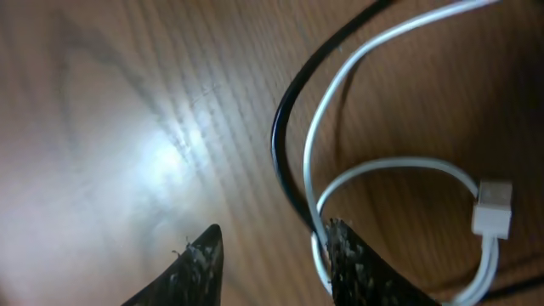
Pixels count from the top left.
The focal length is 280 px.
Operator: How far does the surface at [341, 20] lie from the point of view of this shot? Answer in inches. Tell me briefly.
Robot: About 5.1 inches from the camera.
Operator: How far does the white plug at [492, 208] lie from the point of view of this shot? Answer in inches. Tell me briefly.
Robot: About 5.4 inches from the camera.
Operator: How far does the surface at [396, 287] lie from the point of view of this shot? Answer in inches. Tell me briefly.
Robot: About 2.2 inches from the camera.
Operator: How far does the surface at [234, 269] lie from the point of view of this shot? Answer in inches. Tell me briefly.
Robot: About 6.6 inches from the camera.
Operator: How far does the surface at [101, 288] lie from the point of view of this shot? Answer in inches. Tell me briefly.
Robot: About 7.4 inches from the camera.
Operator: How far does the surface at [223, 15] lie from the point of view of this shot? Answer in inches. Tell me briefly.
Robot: About 5.4 inches from the camera.
